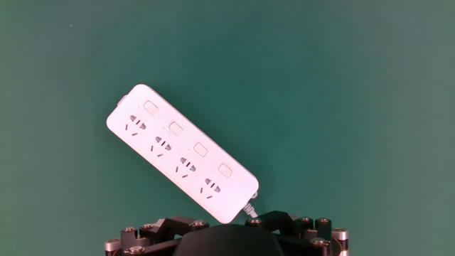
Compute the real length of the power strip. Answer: Estimated 21.0 centimetres.
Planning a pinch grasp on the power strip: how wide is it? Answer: That'd be about 7.4 centimetres.
